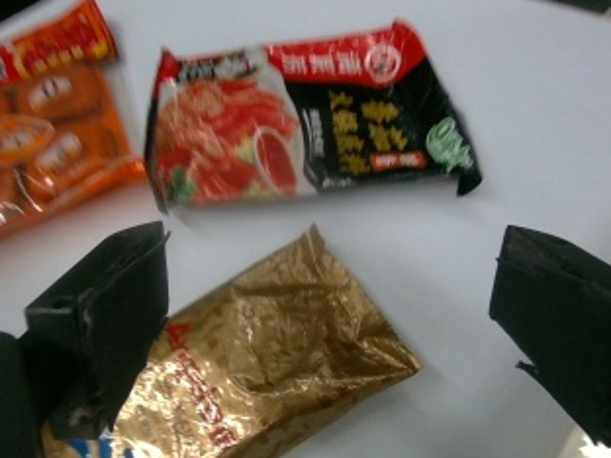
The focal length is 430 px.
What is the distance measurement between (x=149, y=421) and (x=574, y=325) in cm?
17.1

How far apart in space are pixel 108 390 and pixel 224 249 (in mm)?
192

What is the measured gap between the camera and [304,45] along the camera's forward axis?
320 mm

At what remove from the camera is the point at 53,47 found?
15.07 inches

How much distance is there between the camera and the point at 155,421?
18.2 cm

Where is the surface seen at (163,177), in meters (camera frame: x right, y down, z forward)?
(-0.086, -0.032, 0.255)

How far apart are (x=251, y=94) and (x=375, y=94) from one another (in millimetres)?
87

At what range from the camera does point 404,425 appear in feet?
0.649

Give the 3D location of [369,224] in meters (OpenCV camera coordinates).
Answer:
(0.038, -0.003, 0.261)

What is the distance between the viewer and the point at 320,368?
0.193m

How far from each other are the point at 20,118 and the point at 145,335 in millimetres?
318

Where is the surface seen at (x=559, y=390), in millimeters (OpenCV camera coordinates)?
(45, 29, 78)

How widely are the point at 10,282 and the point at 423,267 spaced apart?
25.4cm

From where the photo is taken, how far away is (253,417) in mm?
180

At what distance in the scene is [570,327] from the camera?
0.074 meters

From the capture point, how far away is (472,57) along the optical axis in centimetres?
33.8

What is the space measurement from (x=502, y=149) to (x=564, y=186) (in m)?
0.044

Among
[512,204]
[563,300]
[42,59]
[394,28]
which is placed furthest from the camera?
[42,59]

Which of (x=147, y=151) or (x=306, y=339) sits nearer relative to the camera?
(x=306, y=339)

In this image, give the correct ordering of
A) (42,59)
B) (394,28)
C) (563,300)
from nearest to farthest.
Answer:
(563,300) < (394,28) < (42,59)

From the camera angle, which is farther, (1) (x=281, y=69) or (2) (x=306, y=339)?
(1) (x=281, y=69)

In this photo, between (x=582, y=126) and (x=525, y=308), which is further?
(x=582, y=126)

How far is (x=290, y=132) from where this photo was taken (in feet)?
0.892
